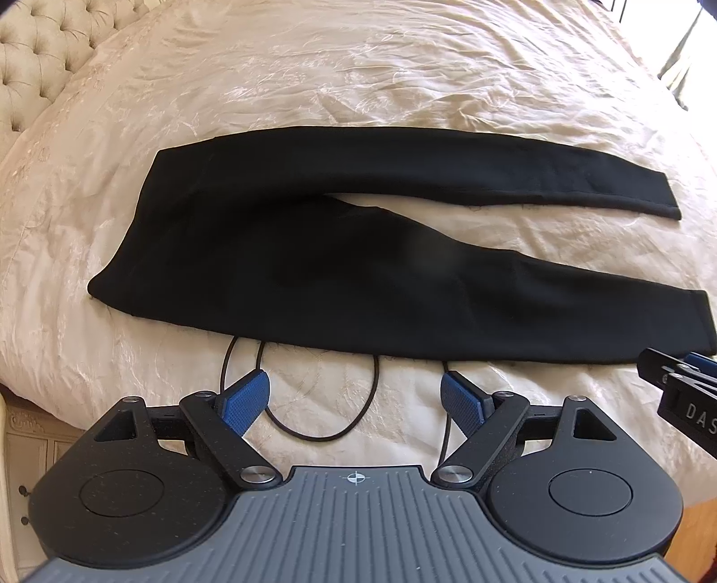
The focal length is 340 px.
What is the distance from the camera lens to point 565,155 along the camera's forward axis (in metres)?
0.34

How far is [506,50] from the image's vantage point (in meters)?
0.45

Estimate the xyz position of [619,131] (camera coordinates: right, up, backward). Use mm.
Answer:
(414, 265, -349)

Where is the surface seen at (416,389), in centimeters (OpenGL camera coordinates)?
(4.9, -7.3, -26.1)

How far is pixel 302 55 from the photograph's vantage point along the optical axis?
49.2 cm

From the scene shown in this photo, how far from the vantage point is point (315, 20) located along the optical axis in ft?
1.90

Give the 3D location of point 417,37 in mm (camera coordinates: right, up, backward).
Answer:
(115, 501, -480)

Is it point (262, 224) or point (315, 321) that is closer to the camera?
point (315, 321)

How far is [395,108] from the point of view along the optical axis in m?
0.40

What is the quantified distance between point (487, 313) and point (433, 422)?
105mm

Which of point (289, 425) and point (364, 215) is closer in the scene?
point (289, 425)

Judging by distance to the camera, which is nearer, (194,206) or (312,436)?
(312,436)

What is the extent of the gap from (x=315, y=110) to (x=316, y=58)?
177 mm

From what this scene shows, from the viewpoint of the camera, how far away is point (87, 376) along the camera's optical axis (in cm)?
28.4

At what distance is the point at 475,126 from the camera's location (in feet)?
1.23

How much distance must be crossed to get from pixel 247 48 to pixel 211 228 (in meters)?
0.52

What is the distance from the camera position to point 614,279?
0.27m

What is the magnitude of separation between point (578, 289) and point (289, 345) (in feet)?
0.92

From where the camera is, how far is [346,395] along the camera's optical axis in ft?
0.87

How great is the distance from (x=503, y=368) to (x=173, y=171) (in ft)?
1.53

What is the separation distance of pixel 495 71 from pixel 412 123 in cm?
22.2
